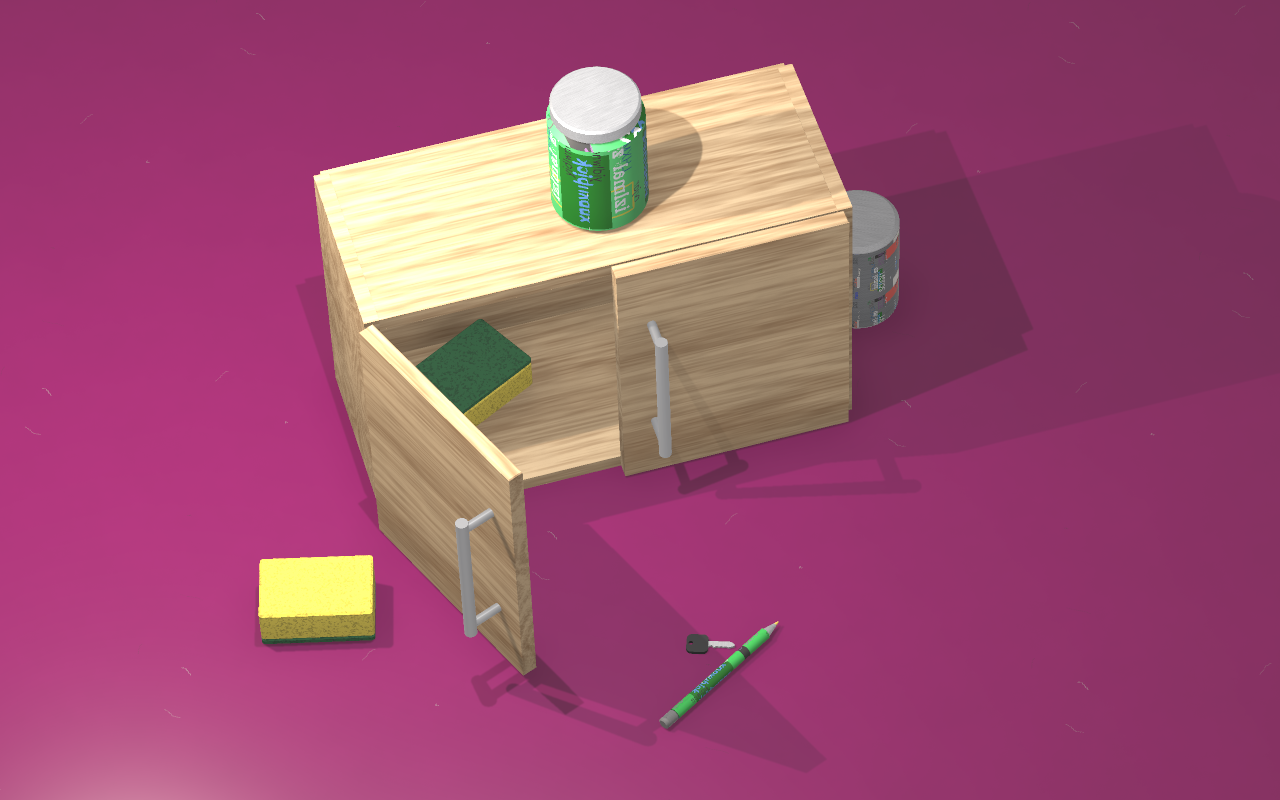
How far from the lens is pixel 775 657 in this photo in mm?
4717

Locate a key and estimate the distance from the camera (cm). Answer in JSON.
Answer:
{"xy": [703, 644], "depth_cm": 472.4}

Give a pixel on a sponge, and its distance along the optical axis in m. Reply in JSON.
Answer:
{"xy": [317, 599], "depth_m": 4.719}

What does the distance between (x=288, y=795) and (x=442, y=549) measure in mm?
249

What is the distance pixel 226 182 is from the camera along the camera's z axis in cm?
507.3

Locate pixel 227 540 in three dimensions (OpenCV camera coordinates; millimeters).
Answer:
(-357, 122, 4812)

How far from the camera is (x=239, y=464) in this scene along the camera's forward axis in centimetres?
486.5

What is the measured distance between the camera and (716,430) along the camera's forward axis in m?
4.829

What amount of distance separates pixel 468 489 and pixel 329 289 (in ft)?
0.991

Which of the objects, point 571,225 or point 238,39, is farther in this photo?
point 238,39

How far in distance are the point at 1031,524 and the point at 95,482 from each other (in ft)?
2.677

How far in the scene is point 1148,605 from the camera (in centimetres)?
474.1

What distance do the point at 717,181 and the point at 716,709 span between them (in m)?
0.445

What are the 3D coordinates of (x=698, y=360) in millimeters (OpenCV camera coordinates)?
(50, -34, 4749)

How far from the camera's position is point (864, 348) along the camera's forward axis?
16.171 feet

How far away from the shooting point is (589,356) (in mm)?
4915

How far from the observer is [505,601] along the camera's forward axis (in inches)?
183.12

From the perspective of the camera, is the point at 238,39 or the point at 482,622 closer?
the point at 482,622

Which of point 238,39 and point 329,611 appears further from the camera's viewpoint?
point 238,39
